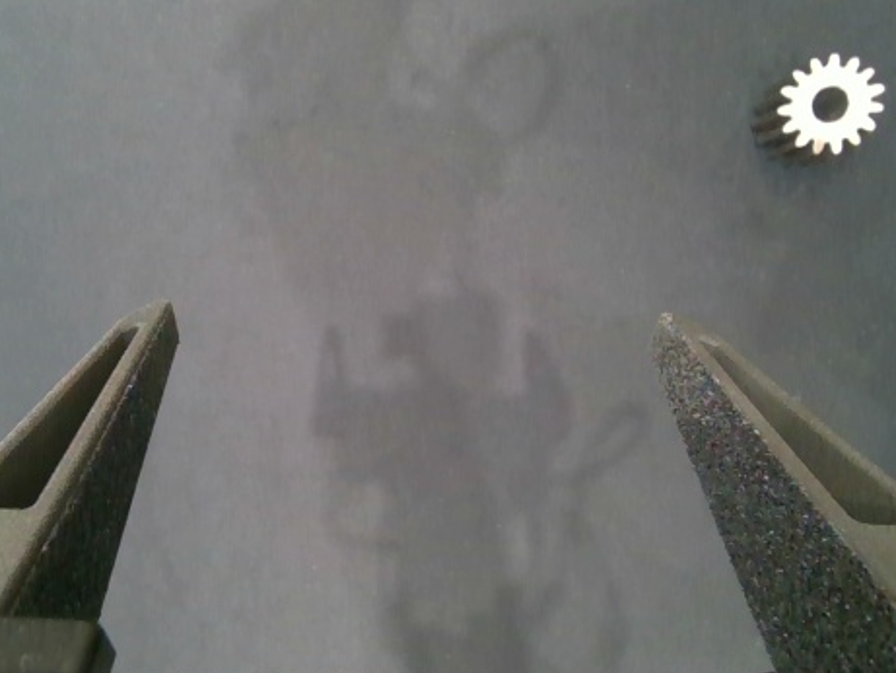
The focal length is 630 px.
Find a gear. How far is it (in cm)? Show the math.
Position in the image: (813, 117)
Edge pixels: (792, 82), (854, 144)
Size in pixels = √((854 − 792)² + (144 − 82)²) = 88 px
Real size ≈ 3.8 cm
Depth = focal length × real size / size in pixels = 630 × 3.8 / 88 = 27.2 cm
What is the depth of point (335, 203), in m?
0.328
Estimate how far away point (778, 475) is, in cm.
8.5
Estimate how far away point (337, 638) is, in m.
0.356
